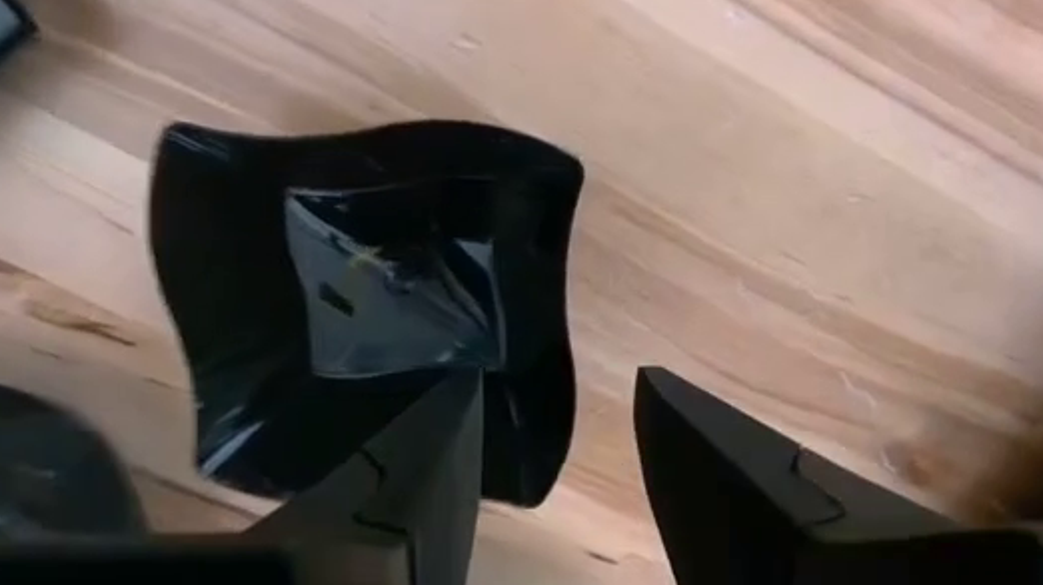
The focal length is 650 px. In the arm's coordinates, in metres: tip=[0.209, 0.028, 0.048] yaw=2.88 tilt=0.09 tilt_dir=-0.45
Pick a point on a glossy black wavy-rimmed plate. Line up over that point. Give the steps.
Glossy black wavy-rimmed plate: at (362, 248)
Where the gripper would land: (563, 270)
Error right in the image: about -0.041 m
Error up in the image: about 0.016 m
Image right, in the arm's axes = (cos(yaw), sin(yaw)) = (cos(2.88), sin(2.88)) = (-0.966, 0.259)
Image up, in the arm's axes = (-sin(yaw), cos(yaw)) = (-0.259, -0.966)
Move = error right * image right + error up * image up = -0.041 * (-0.966, 0.259) + 0.016 * (-0.259, -0.966) = (0.035, -0.026) m
Goal = tip + move = (0.209, 0.028) + (0.035, -0.026) = (0.244, 0.002) m
Length of the move = sqrt(0.035^2 + (-0.026)^2) = 0.044 m
Lined up before moving (within 0.02 m)? 0.044 >= 0.02, so no
